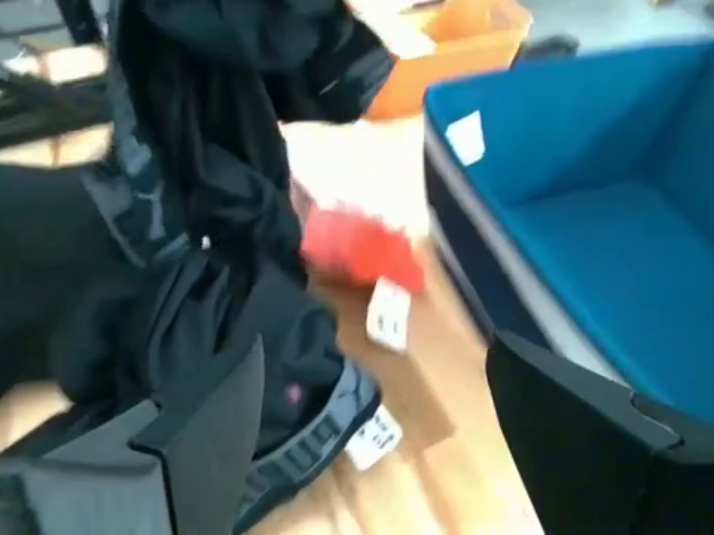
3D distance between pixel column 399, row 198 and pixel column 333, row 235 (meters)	0.135
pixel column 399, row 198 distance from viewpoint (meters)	0.467
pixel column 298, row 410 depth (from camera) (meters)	0.242
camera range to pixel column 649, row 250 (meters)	0.433
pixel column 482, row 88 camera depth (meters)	0.364
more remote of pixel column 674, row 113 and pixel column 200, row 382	pixel column 674, row 113
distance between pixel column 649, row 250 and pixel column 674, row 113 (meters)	0.128
